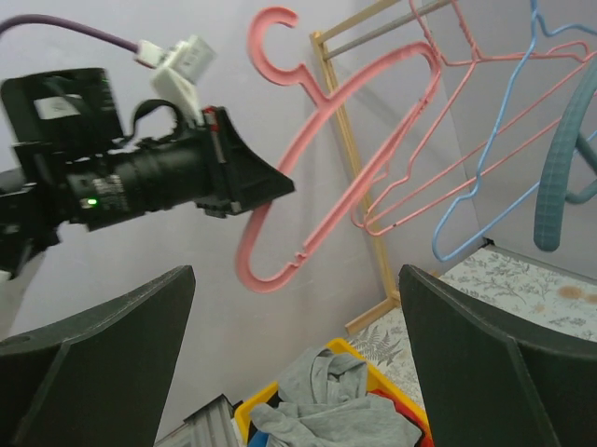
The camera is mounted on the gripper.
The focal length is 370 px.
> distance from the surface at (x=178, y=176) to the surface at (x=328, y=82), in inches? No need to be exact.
About 18 inches.
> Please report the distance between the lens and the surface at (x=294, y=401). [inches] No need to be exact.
About 20 inches.
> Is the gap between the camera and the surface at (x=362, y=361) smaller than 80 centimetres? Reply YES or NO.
YES.
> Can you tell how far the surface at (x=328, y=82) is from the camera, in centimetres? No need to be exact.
About 67 centimetres.
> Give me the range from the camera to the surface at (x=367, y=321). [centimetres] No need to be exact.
About 82 centimetres.
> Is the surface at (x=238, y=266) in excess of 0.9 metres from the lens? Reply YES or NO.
NO.
